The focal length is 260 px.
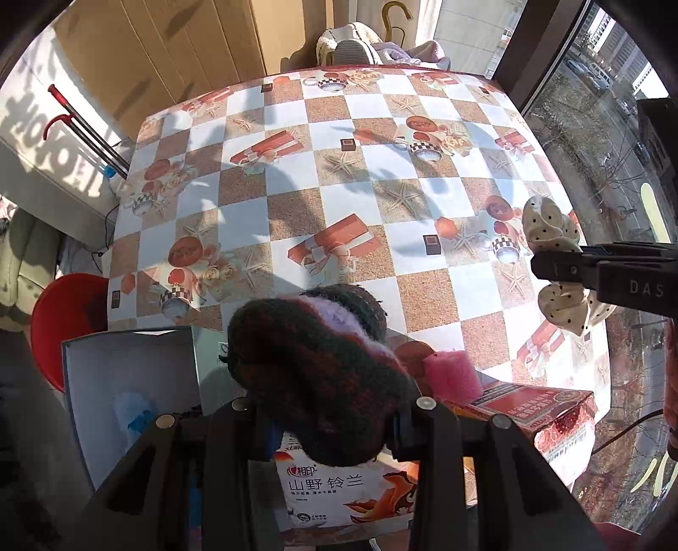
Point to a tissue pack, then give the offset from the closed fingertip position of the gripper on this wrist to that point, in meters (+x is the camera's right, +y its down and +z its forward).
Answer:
(339, 487), offset (0.006, 0.134, 0.045)

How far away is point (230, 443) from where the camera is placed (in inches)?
2.30

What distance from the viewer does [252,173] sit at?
31.3cm

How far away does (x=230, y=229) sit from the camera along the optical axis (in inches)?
11.70

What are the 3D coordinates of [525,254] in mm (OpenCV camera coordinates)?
(271, -50, 290)

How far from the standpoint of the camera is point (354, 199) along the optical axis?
30.4 cm

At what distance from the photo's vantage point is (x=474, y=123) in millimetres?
341

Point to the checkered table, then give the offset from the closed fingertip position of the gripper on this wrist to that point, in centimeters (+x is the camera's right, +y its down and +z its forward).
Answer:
[321, 169], offset (-1.4, -19.1, 18.3)

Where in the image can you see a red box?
(542,407)

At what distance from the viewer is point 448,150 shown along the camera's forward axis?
0.324 meters

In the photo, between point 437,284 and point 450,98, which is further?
point 450,98

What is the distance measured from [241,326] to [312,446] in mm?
42

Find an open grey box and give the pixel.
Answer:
(85, 373)

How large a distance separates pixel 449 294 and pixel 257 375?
0.856 ft

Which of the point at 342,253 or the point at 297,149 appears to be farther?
the point at 297,149

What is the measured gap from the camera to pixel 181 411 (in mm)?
245

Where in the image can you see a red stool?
(63, 321)

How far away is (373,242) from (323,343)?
9.42 inches

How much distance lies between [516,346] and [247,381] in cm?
32.5

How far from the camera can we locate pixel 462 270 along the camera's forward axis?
0.935 feet

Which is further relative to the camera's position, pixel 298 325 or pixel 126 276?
pixel 126 276

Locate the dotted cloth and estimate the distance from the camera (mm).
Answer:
(546, 224), 120 mm

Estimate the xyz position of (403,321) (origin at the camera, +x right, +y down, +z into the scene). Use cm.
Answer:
(7.6, 3.5, 27.3)
